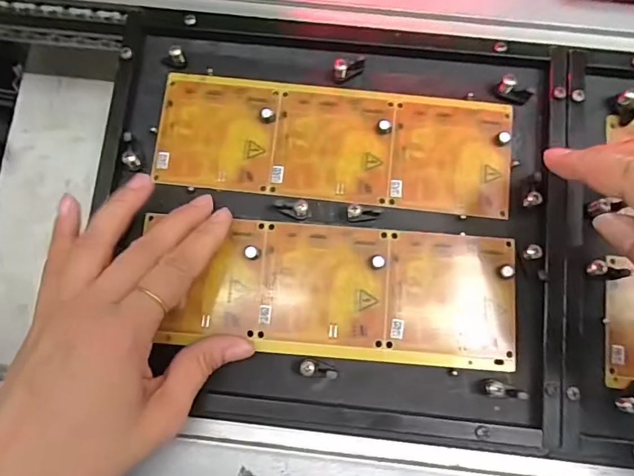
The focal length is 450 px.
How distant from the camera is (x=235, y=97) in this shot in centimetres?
27.6

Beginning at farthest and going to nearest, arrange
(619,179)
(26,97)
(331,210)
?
(26,97) > (331,210) > (619,179)

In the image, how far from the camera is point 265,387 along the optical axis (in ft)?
0.822

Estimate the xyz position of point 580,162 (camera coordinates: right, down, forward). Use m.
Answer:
(0.114, -0.033, 0.194)

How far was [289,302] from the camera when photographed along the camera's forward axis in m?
0.254

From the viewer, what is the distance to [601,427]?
0.817 ft

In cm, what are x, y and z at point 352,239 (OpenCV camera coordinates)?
(2.1, 0.1, 26.0)

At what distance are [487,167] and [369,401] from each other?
15.3cm

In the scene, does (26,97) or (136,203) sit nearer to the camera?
(136,203)

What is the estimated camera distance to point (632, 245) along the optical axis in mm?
189

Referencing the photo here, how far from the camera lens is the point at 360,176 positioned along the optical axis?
0.269 metres

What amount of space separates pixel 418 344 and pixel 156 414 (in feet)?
0.456

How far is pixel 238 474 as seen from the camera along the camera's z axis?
0.781ft

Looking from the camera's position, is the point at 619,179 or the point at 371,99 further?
the point at 371,99

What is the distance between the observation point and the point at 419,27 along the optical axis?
0.277 meters

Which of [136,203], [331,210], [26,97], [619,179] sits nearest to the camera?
[619,179]

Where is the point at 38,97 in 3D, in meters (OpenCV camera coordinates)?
(-0.236, -0.119, 0.382)

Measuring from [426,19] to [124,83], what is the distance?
7.42 inches

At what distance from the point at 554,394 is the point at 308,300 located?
0.141 m

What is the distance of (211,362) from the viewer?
0.233 meters

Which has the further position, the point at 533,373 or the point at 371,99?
the point at 371,99

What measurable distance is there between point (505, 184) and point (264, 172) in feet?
0.472

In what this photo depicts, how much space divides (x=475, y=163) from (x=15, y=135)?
371 millimetres
